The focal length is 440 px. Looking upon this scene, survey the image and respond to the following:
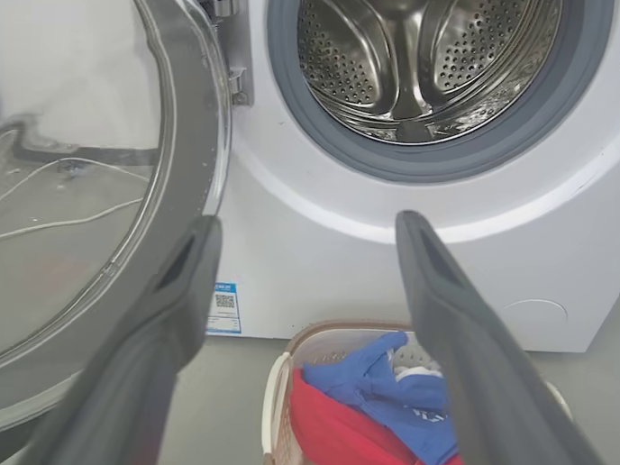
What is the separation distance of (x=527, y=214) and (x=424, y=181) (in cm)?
13.1

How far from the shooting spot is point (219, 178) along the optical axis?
338 mm

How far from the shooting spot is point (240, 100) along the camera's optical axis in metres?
0.47

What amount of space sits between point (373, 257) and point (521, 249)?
0.18 meters

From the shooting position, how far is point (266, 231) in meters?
0.56

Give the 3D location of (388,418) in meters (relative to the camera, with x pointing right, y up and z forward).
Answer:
(0.081, -0.192, 0.469)

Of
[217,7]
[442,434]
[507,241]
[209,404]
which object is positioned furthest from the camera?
[209,404]

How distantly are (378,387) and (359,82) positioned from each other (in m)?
0.56

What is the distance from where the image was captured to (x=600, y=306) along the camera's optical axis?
0.60m

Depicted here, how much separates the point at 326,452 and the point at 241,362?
0.24 m

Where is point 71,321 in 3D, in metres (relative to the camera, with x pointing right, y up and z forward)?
(-0.178, -0.066, 0.341)

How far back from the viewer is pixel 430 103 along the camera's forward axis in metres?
0.83

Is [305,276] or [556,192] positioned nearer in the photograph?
[556,192]

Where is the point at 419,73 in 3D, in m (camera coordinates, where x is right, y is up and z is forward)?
(0.203, 0.297, 0.800)

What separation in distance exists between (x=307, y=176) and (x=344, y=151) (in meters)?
0.05

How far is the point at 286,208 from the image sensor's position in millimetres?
538

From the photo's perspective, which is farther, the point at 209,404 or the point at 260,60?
the point at 209,404

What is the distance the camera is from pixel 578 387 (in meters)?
0.66

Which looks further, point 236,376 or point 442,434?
point 236,376

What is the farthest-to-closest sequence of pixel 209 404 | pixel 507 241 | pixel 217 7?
pixel 209 404 → pixel 507 241 → pixel 217 7

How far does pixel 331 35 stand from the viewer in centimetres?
77.1

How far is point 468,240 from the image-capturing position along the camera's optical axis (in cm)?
54.4

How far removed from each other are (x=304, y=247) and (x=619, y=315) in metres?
0.59
